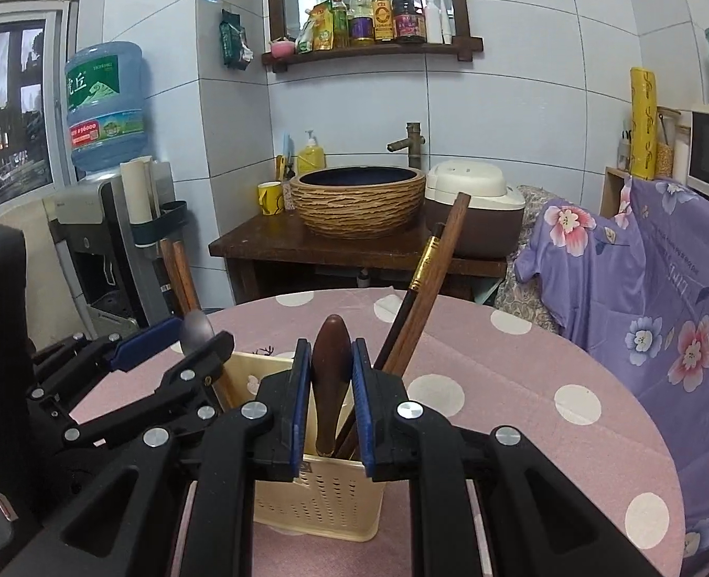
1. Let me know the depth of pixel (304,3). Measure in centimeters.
83.6 cm
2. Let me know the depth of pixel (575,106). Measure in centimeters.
79.3 cm
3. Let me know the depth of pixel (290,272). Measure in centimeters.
105.0 cm
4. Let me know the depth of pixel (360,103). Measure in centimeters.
99.3 cm
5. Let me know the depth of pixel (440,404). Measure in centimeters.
35.0 cm
